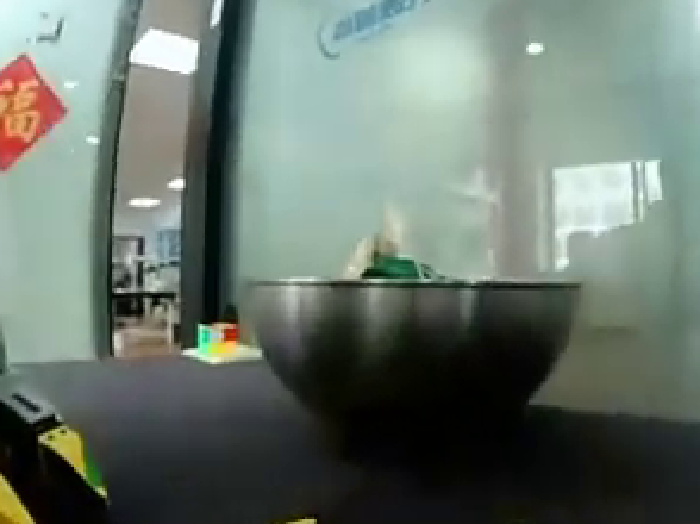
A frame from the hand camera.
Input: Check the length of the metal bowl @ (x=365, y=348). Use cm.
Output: It measures roughly 21 cm.
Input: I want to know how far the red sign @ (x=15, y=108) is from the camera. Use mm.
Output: About 1341 mm from the camera.
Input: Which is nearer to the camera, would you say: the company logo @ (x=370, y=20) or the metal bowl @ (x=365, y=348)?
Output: The closer one is the metal bowl.
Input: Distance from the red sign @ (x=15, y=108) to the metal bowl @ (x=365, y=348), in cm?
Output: About 185 cm.
